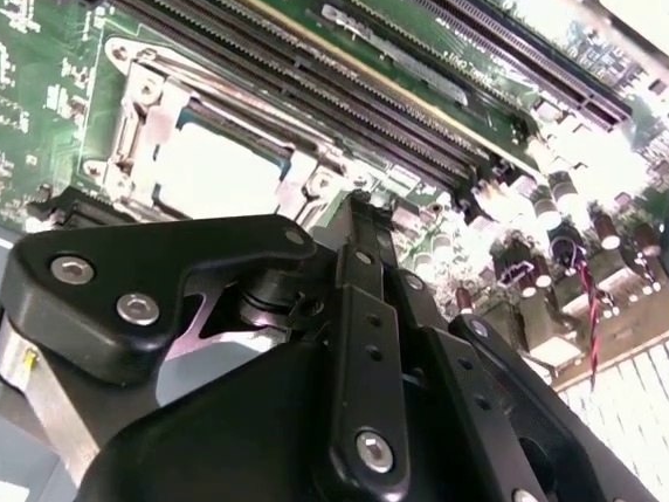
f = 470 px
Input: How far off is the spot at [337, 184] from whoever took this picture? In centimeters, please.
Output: 17.7cm
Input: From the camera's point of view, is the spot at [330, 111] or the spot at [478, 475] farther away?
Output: the spot at [330, 111]
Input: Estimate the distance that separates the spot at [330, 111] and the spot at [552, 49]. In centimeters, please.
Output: 6.9cm
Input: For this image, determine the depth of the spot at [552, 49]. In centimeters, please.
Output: 13.8cm
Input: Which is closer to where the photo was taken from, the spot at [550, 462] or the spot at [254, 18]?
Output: the spot at [550, 462]
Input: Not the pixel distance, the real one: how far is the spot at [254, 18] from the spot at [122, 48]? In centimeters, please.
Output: 4.8cm
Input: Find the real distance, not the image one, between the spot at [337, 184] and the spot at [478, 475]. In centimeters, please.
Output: 12.5cm
